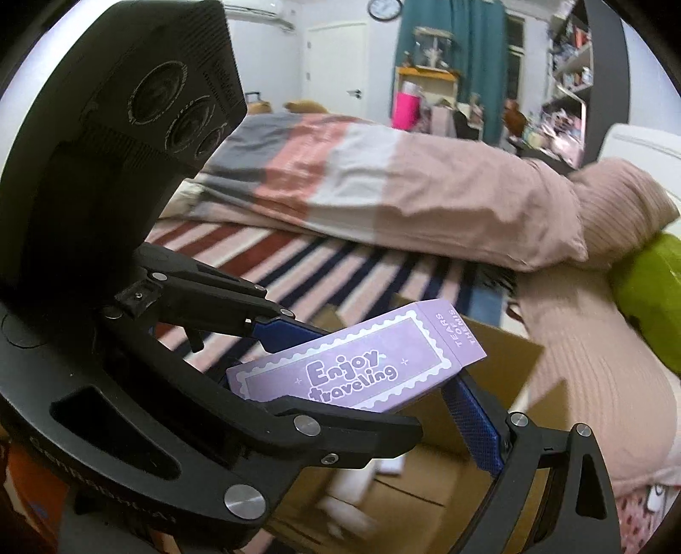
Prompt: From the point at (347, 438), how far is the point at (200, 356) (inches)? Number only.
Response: 13.9

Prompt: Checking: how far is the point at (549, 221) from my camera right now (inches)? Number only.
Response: 13.4

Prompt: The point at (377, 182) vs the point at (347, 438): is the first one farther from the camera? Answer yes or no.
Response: yes

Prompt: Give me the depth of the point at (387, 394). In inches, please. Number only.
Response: 3.3

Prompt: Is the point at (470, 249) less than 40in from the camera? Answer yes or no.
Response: yes

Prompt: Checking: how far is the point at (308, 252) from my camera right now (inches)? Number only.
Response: 22.2

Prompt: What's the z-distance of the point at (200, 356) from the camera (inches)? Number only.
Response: 13.4

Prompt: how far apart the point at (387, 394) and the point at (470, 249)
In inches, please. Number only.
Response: 17.8

